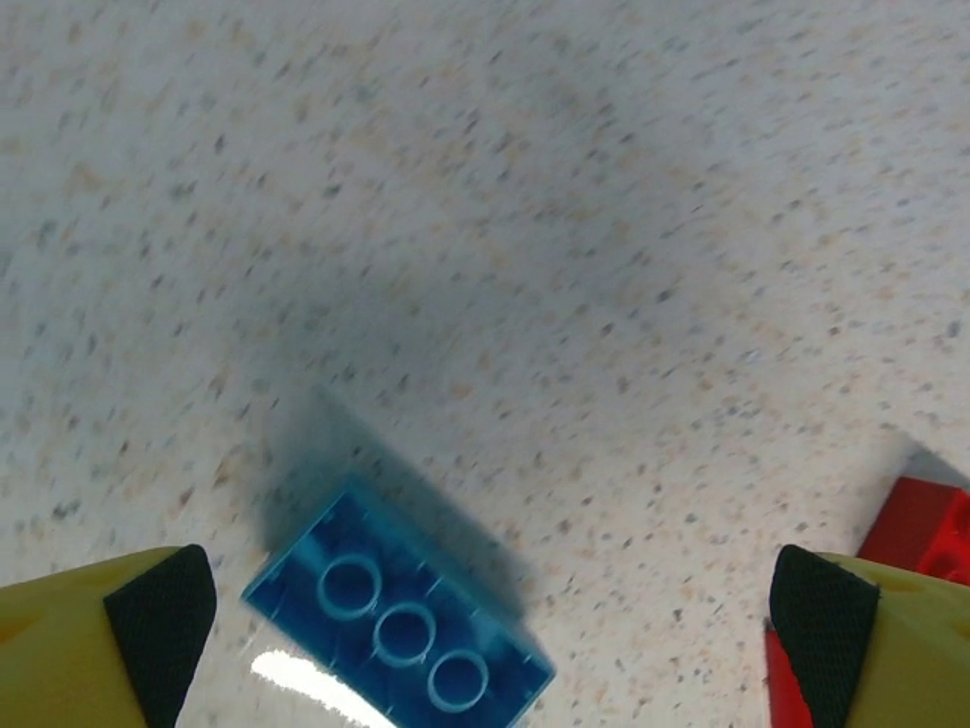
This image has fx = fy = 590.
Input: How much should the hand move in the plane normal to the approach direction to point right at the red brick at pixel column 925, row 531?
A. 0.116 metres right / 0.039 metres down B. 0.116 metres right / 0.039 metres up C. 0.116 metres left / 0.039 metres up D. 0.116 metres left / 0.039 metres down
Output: A.
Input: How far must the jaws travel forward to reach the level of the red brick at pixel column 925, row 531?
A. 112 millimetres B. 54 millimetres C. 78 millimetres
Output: B.
